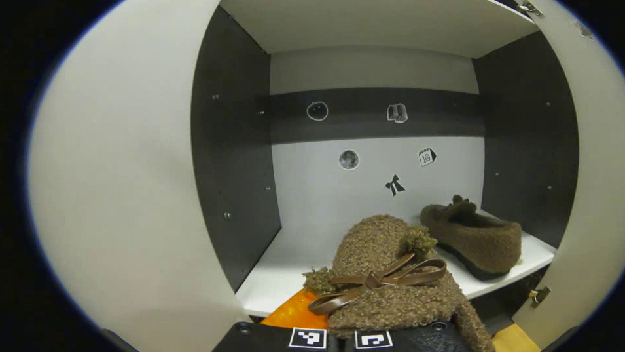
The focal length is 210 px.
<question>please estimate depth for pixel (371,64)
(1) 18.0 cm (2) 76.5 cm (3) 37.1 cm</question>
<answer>(3)</answer>
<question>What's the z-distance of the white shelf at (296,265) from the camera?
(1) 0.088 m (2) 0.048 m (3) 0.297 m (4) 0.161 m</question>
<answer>(3)</answer>
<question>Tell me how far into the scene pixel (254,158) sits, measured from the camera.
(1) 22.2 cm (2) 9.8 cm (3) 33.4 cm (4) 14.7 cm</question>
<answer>(3)</answer>
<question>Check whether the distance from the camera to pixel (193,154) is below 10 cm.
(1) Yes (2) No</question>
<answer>(2)</answer>
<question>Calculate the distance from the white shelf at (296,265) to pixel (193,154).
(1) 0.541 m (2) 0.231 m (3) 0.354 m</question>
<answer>(2)</answer>
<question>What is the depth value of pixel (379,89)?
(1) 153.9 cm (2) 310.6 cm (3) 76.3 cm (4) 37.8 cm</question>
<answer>(4)</answer>
